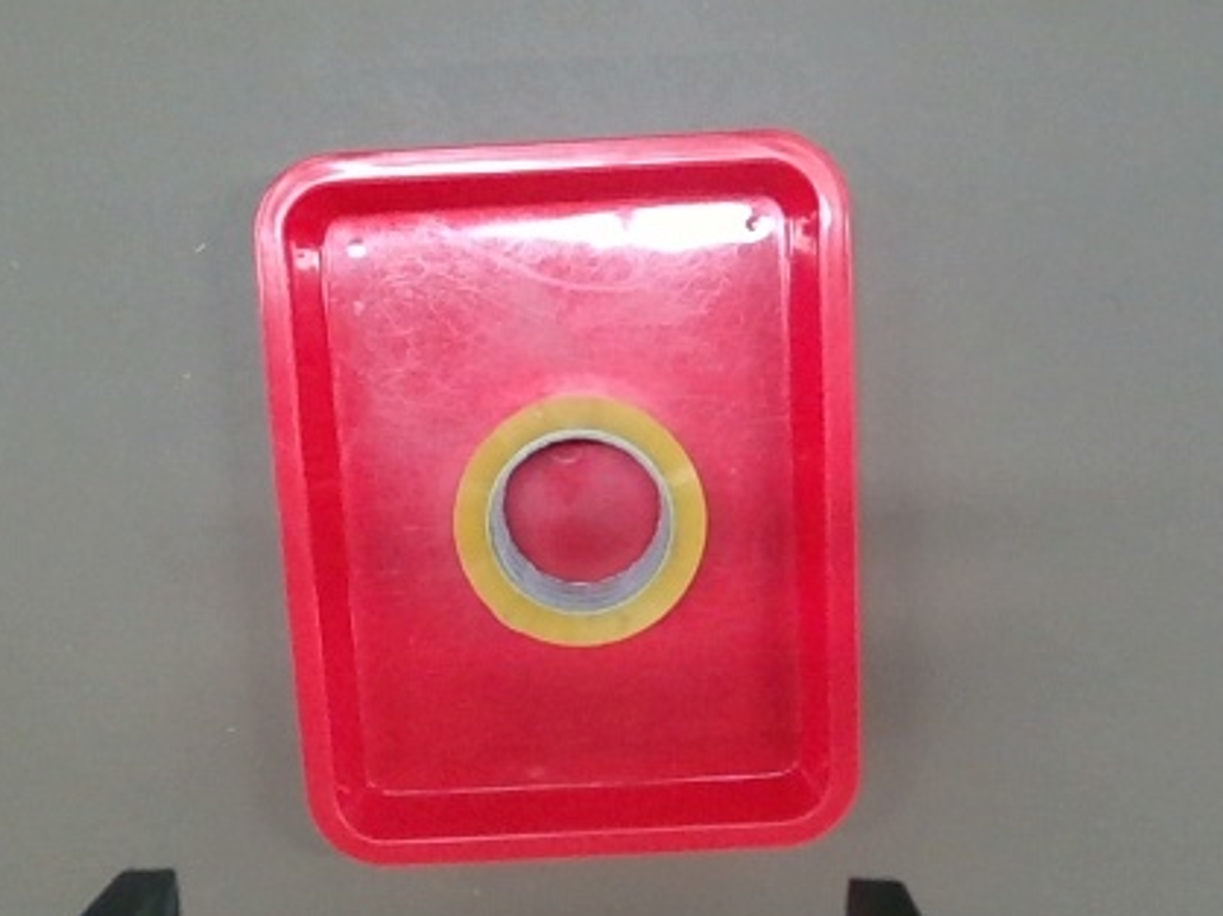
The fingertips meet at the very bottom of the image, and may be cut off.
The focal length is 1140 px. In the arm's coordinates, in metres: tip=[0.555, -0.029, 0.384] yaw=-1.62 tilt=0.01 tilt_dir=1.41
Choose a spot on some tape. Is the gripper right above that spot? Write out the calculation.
Tape: at (536, 604)
Where the gripper would land: (576, 525)
Error right in the image ~ -0.018 m
Error up in the image ~ -0.028 m
Image right, in the arm's axes = (cos(yaw), sin(yaw)) = (cos(-1.62), sin(-1.62)) = (-0.049, -0.999)
Image up, in the arm's axes = (-sin(yaw), cos(yaw)) = (0.999, -0.049)
Move = error right * image right + error up * image up = -0.018 * (-0.049, -0.999) + (-0.028) * (0.999, -0.049) = (-0.027, 0.019) m
Goal = tip + move = (0.555, -0.029) + (-0.027, 0.019) = (0.528, -0.010) m
Length of the move = sqrt((-0.027)**2 + 0.019**2) = 0.033 m
Lined up (within 0.02 m)? 0.033 >= 0.02, so no
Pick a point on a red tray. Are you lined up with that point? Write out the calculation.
Red tray: at (563, 358)
Where the gripper would land: (576, 525)
Error right in the image ~ -0.005 m
Error up in the image ~ 0.080 m
Image right, in the arm's axes = (cos(yaw), sin(yaw)) = (cos(-1.62), sin(-1.62)) = (-0.049, -0.999)
Image up, in the arm's axes = (-sin(yaw), cos(yaw)) = (0.999, -0.049)
Move = error right * image right + error up * image up = -0.005 * (-0.049, -0.999) + 0.080 * (0.999, -0.049) = (0.080, 0.001) m
Goal = tip + move = (0.555, -0.029) + (0.080, 0.001) = (0.635, -0.028) m
Length of the move = sqrt(0.080**2 + 0.001**2) = 0.080 m
Lined up (within 0.02 m)? 0.080 >= 0.02, so no
